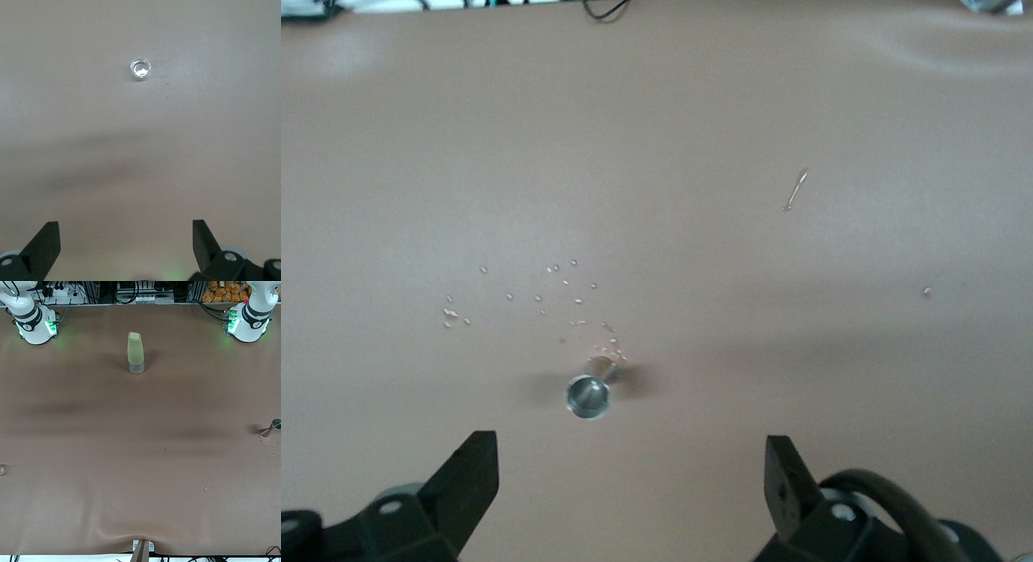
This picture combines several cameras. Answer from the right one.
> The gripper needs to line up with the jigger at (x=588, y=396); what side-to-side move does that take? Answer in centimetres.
Left by 7.1 centimeters
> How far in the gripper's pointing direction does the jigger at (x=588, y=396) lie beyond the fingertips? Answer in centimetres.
33.6 centimeters
